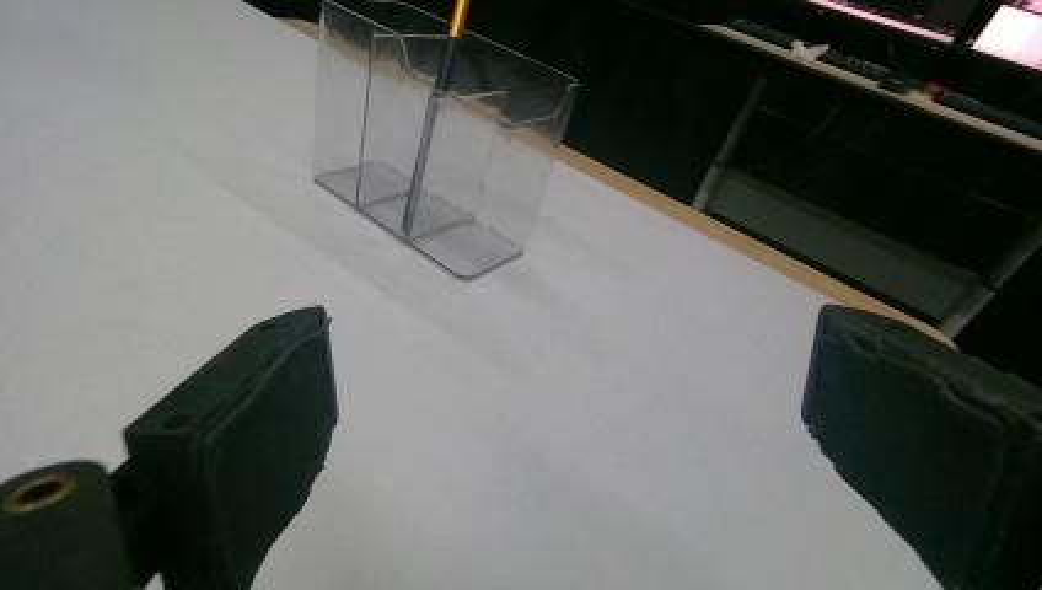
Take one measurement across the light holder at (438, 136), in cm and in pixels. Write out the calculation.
Real span ≈ 13.5 cm
Opposite edges: (319, 92), (545, 187)
Span in pixels = √((545 − 319)² + (187 − 92)²) = 245 px
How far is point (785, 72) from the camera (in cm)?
101.8
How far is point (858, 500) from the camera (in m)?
0.226
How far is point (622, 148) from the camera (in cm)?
203.9
